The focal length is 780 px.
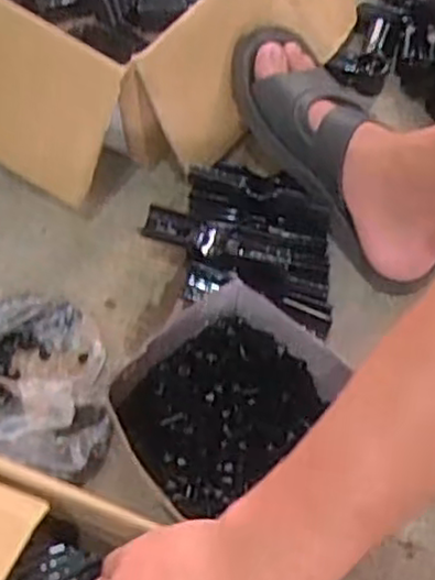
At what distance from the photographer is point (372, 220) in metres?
0.670

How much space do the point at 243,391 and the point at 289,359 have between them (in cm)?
4.5

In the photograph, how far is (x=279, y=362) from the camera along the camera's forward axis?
635mm

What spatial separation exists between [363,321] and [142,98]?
0.912ft

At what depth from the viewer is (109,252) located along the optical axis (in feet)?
2.448

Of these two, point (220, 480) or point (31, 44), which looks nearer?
point (220, 480)

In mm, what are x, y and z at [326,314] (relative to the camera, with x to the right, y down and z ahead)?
(95, 21, 671)

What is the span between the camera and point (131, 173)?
798 millimetres

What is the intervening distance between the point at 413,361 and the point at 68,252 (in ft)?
1.599

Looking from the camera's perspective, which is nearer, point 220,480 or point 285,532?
point 285,532

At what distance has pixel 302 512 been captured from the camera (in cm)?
34.5

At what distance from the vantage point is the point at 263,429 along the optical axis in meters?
0.621

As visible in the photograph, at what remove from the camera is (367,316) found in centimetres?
71.0

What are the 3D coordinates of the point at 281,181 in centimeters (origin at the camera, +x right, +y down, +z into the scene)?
(6.3, -10.5, 76.6)

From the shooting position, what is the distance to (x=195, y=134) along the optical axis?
0.739 meters

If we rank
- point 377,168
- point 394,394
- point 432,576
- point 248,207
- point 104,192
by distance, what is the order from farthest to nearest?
point 104,192
point 248,207
point 377,168
point 432,576
point 394,394

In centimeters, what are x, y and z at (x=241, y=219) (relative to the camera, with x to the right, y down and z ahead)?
(2.3, -6.4, 72.5)

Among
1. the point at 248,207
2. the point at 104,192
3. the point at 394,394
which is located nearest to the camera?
the point at 394,394

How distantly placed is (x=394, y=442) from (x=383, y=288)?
1.312 ft

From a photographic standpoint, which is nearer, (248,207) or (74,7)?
(248,207)

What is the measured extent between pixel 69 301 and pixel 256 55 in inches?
11.01

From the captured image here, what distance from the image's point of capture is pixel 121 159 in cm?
79.1

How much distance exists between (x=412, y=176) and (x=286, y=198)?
13.1cm
